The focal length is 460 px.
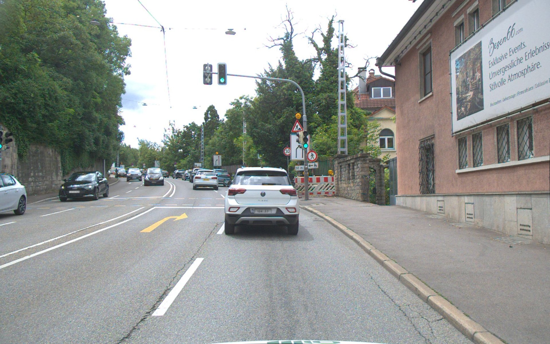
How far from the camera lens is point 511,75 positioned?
376 inches

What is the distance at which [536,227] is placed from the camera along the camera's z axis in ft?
28.6

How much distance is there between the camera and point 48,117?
89.3 feet

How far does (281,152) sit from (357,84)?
8.66 meters

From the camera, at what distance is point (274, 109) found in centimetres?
3670

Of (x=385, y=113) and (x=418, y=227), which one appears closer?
(x=418, y=227)

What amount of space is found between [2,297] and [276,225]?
5.39 m

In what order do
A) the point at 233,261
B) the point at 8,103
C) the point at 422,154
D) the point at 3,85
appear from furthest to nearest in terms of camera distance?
the point at 3,85
the point at 8,103
the point at 422,154
the point at 233,261

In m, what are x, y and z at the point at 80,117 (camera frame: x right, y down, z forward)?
(-14.33, -3.52, 33.25)

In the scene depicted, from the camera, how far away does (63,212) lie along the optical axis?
1808 centimetres

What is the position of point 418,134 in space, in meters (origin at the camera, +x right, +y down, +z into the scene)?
(4.72, -1.13, 15.69)

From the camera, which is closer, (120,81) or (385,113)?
(385,113)

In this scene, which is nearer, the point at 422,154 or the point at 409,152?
the point at 422,154

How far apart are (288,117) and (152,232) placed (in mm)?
22854

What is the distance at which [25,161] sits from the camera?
25499 mm

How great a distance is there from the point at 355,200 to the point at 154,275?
1472cm

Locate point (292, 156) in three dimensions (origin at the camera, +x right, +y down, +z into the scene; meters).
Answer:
(0.79, -0.73, 29.20)

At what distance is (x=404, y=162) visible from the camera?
57.1 ft

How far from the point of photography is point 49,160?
1172 inches

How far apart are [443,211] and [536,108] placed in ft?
16.9

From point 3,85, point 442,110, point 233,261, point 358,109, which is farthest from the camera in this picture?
point 358,109

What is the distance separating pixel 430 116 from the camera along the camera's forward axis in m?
14.6

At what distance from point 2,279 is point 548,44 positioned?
31.8 ft
